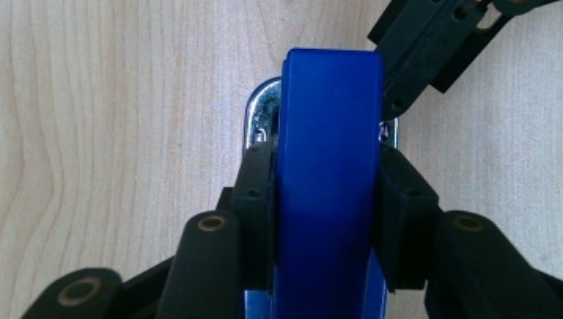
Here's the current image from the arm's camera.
The surface at (393, 176) and the surface at (375, 236): distance, in mm? Answer in a sentence. The 3D distance between the surface at (393, 176) and the surface at (375, 236) comes to 15 mm.
How far is the surface at (114, 10) located from the surface at (150, 214), in mm? Answer in a sentence. Going straight from the surface at (114, 10) to the surface at (150, 214) covers 87 mm.
What depth does the camera see the surface at (114, 10) at, in mm? Answer in a sentence. Along the camera's viewing axis, the surface at (114, 10) is 141 mm out.
Check whether the surface at (269, 66) lies at a greater depth than the surface at (375, 236). (Y/N) Y.
Estimate the distance between the camera and the surface at (408, 51). [mm] Answer in a sentence. The range from the camera to the surface at (408, 51) is 85 mm.
What's the camera's distance to the surface at (393, 176), in mm? Answer in a sentence. The distance from the camera to the surface at (393, 176) is 72 mm.
